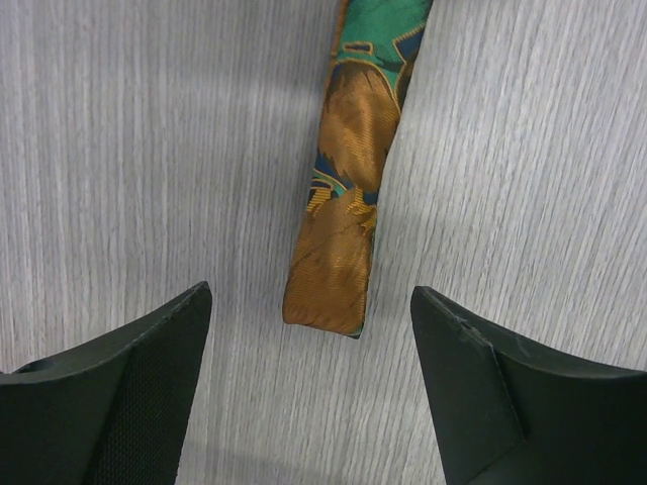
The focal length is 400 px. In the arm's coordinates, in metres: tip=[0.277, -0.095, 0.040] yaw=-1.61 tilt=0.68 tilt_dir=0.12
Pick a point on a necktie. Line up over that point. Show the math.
Necktie: pixel (378, 34)
Where the gripper would land: (315, 293)
Error right in the image ≈ 0.021 m
Error up in the image ≈ 0.092 m
Image right, in the arm's axes = (cos(yaw), sin(yaw)) = (cos(-1.61), sin(-1.61)) = (-0.039, -0.999)
Image up, in the arm's axes = (-sin(yaw), cos(yaw)) = (0.999, -0.039)
Move = error right · image right + error up · image up = 0.021 · (-0.039, -0.999) + 0.092 · (0.999, -0.039) = (0.091, -0.025) m
Target = tip + move = (0.277, -0.095) + (0.091, -0.025) = (0.368, -0.120) m
Length of the move = √(0.091² + (-0.025)²) = 0.094 m
Lined up before moving (within 0.02 m)? 0.094 ≥ 0.02, so no
